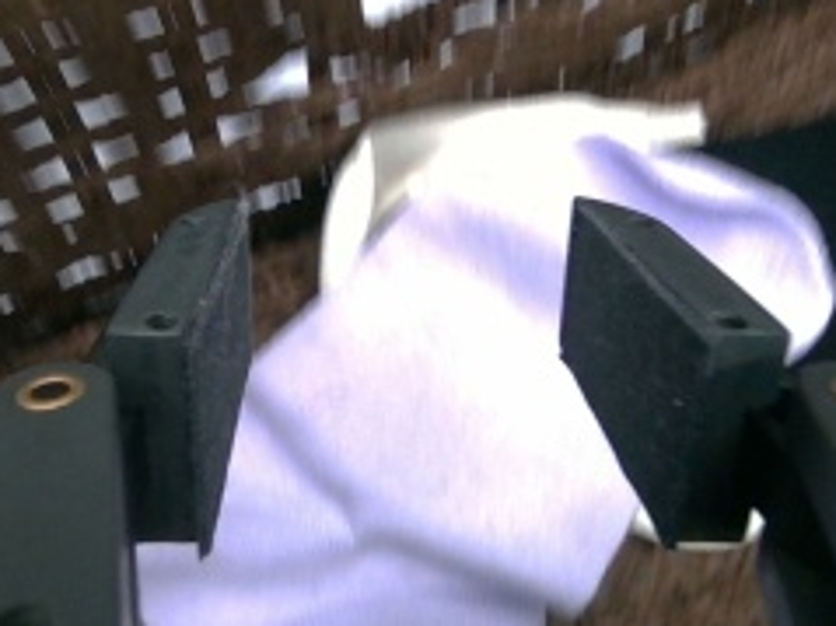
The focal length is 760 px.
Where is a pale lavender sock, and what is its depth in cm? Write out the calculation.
Position in the image: (428, 442)
Opposite edges: (333, 294), (619, 540)
Apparent size = sqrt((619 - 333)**2 + (540 - 294)**2) = 377 px
Real size ~ 7.7 cm
Depth = focal length * real size / apparent size = 760 * 7.7 / 377 = 15.5 cm
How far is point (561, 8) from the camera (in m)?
0.199
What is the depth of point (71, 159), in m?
0.161
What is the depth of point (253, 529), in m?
0.157
